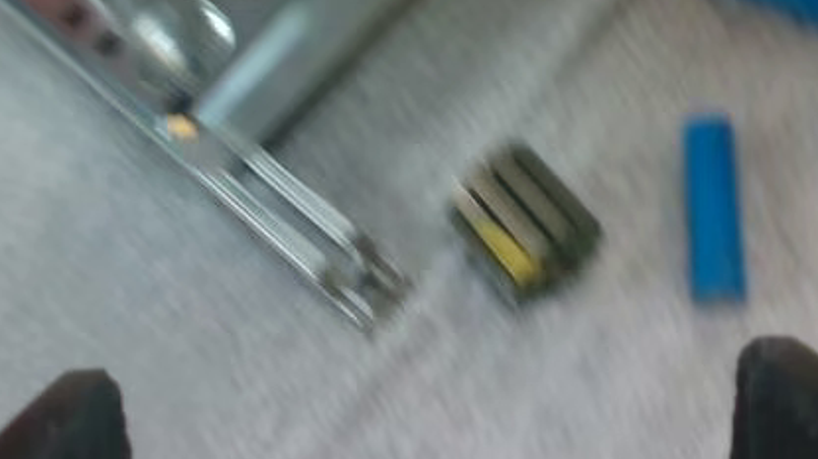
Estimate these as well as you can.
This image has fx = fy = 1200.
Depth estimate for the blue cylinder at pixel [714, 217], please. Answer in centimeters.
40.0 centimetres.
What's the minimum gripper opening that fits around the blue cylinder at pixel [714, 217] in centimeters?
1.6 centimetres.
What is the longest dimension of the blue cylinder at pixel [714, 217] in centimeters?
6.6 centimetres.
